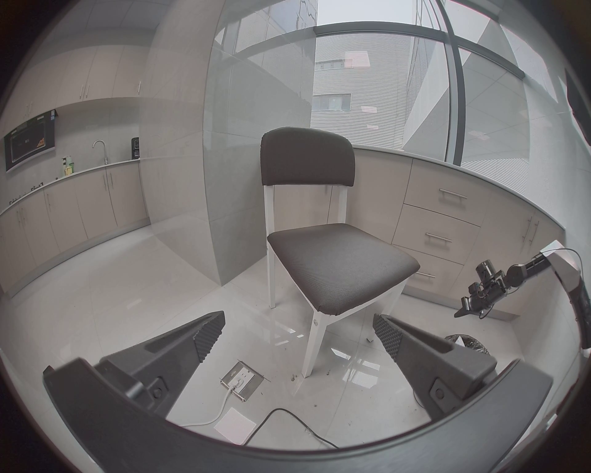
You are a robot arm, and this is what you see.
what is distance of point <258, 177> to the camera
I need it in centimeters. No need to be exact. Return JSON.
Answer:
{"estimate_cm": 90}
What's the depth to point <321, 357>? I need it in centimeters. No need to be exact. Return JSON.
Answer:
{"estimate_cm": 55}
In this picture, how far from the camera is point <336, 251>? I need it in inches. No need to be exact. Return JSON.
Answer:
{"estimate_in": 17}
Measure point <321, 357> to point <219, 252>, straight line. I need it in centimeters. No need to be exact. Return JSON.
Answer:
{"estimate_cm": 69}
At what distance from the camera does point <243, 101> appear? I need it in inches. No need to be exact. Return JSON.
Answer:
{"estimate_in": 24}
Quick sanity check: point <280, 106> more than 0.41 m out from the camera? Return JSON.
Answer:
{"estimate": true}
